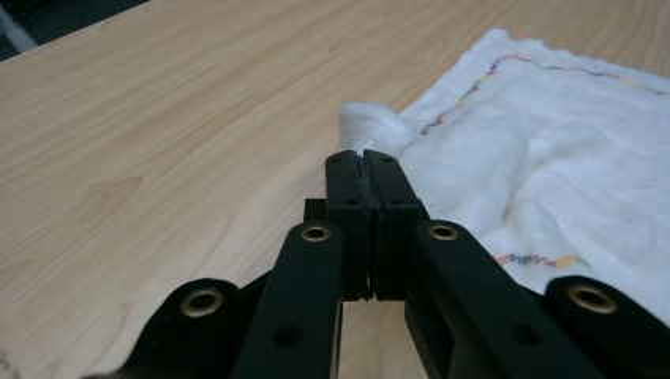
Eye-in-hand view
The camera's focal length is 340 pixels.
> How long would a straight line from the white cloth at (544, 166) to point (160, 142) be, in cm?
About 24.1 cm, straight-line.
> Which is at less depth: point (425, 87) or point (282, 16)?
Pretty sure it's point (425, 87).
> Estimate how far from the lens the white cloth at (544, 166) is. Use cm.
About 20.8 cm.
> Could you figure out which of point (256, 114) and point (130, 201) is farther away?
point (256, 114)
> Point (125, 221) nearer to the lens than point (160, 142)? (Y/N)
Y
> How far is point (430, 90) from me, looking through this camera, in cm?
Estimated at 25.2 cm.
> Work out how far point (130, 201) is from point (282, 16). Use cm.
Approximately 21.3 cm.
